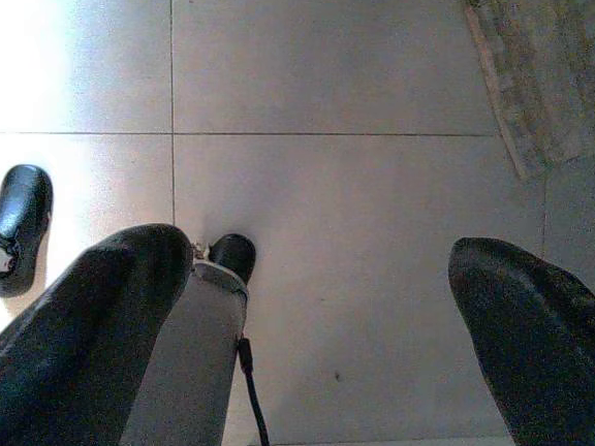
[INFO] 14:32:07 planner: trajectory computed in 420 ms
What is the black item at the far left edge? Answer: A shoe
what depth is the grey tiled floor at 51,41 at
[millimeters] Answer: Estimated at 567 mm.
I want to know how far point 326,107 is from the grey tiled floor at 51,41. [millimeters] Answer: I'd say 396 mm.
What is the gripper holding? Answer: The gripper doesn't appear to be holding anything, as the space between its dark fingers is empty.
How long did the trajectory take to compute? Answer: 420 ms
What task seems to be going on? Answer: No clear task is visible; the camera is just pointing down at a floor where someone appears to be standing.
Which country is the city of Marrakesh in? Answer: Morocco
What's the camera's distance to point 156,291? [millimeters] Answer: 84 mm, roughly.
